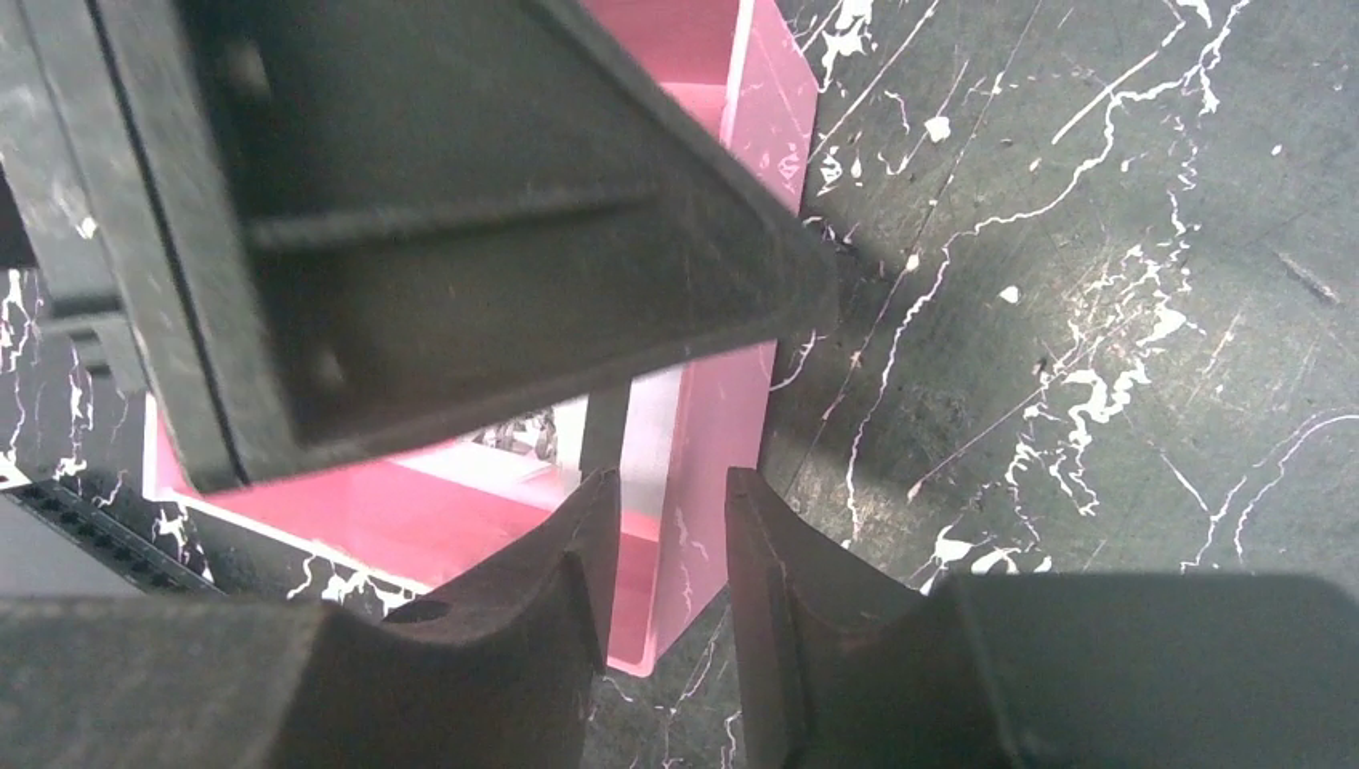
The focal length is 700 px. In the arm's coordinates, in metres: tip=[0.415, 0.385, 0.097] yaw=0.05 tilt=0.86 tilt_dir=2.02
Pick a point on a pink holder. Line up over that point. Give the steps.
Pink holder: at (403, 516)
Spot straight below the gripper: (681, 475)
Error right in the image ≈ -0.114 m
Error up in the image ≈ -0.029 m
Image right, in the arm's axes = (cos(yaw), sin(yaw)) = (cos(0.05), sin(0.05)) = (0.999, 0.050)
Image up, in the arm's axes = (-sin(yaw), cos(yaw)) = (-0.050, 0.999)
Move = error right × image right + error up × image up = -0.114 × (0.999, 0.050) + (-0.029) × (-0.050, 0.999) = (-0.112, -0.035) m
Target = tip + move = (0.415, 0.385) + (-0.112, -0.035) = (0.303, 0.350) m
Distance to move = √((-0.112)² + (-0.035)²) = 0.117 m
Lined up already (within 0.02 m)? 0.117 ≥ 0.02, so no
